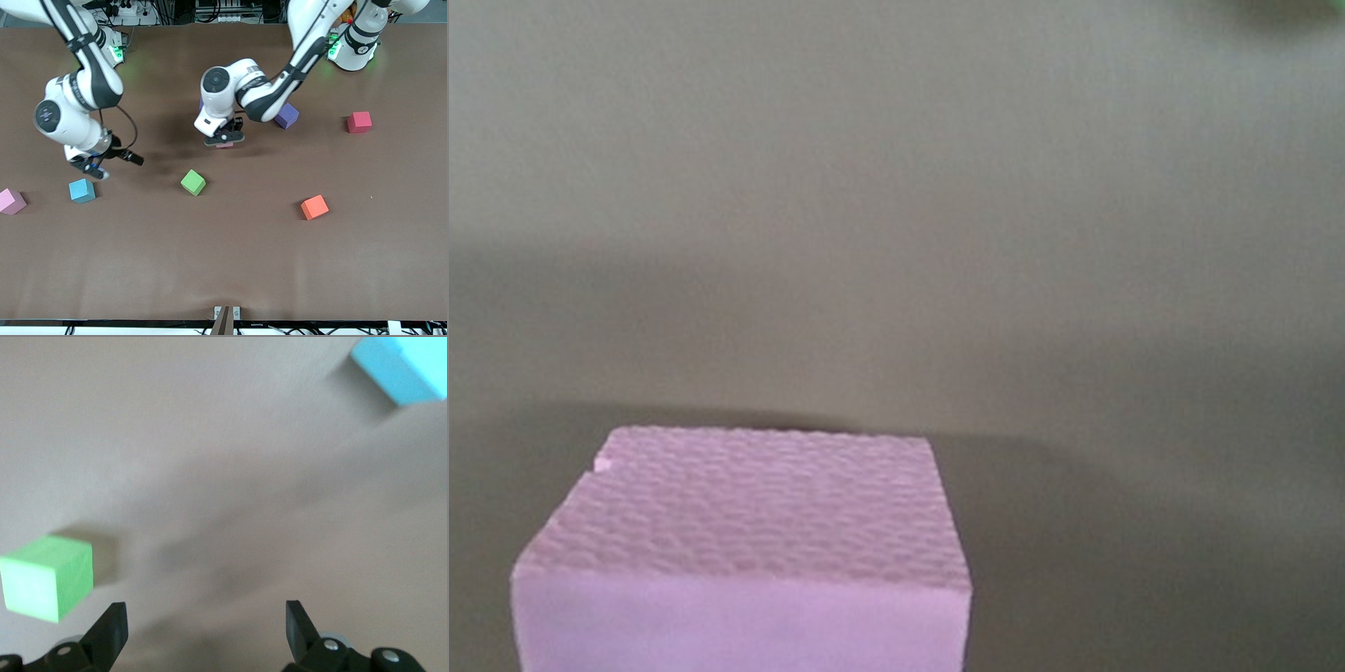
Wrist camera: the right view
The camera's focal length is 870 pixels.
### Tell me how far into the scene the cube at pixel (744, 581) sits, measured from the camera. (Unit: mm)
Looks like 111 millimeters.

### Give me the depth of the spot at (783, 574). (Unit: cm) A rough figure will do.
Roughly 11 centimeters.

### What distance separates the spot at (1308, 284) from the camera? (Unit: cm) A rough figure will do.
About 20 centimeters from the camera.

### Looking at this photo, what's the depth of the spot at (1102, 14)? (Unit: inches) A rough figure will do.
Its depth is about 7 inches.

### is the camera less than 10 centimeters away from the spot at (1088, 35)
No.

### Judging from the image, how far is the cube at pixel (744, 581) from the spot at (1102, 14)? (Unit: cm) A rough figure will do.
Somewhere around 14 centimeters.

